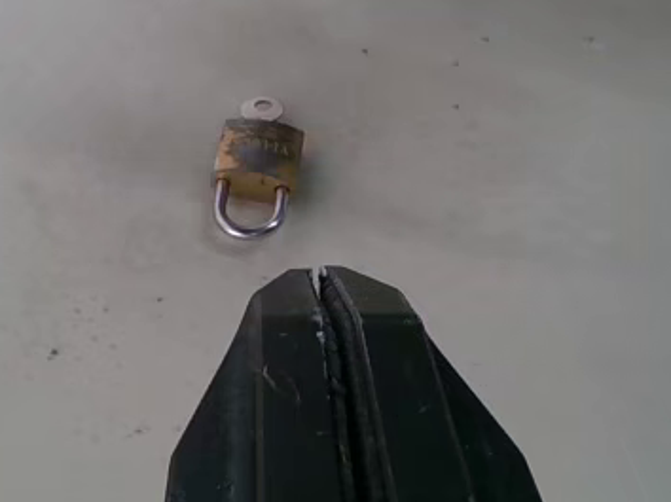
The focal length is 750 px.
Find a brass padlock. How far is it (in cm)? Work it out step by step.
Position in the image: (256, 165)
Endpoints: (215, 162), (297, 175)
Size in the image = sqrt((297 - 215)^2 + (175 - 162)^2) = 83 px
Physical size: about 2.3 cm
Depth = focal length * physical size / size in the image = 750 * 2.3 / 83 = 20.8 cm
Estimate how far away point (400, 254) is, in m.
0.204
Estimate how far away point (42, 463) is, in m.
0.160
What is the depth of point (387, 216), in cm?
21.1
